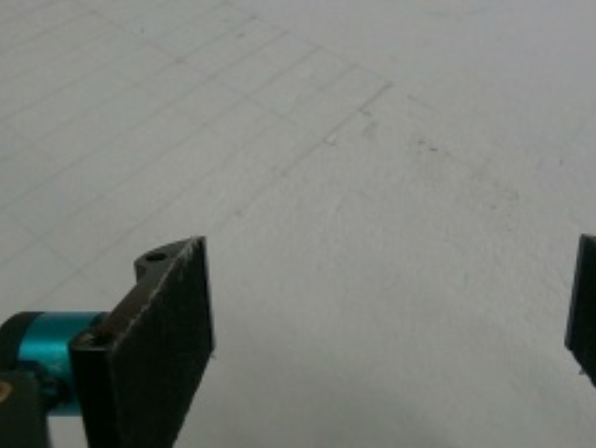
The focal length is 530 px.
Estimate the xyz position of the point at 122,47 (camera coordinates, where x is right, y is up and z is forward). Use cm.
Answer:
(-7.6, 7.7, 24.0)

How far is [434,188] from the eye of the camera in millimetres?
188

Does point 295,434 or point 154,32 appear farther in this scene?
point 154,32

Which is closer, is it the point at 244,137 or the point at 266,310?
the point at 266,310

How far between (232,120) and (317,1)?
0.099m

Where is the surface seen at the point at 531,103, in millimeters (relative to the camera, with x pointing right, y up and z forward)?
(99, 51, 221)

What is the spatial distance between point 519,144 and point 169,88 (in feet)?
0.466

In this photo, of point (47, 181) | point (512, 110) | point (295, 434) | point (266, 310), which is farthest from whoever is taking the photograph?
point (512, 110)

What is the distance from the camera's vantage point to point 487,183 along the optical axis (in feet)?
0.621

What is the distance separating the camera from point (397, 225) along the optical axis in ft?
0.579

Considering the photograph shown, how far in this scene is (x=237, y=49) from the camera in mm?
241

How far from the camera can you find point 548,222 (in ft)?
0.583

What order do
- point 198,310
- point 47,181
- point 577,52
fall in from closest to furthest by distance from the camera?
point 198,310
point 47,181
point 577,52

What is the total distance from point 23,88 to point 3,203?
62mm

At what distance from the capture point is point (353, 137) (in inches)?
8.04

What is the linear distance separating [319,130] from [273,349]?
0.094 meters

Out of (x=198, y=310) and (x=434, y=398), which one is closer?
(x=198, y=310)

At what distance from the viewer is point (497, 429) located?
0.132 meters

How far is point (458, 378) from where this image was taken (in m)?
0.141

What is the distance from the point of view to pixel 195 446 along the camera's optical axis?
13.0cm

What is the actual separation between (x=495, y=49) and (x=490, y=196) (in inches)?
3.80

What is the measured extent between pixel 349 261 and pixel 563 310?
67mm

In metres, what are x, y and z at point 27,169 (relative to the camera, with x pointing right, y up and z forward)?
(-0.093, 0.019, 0.191)
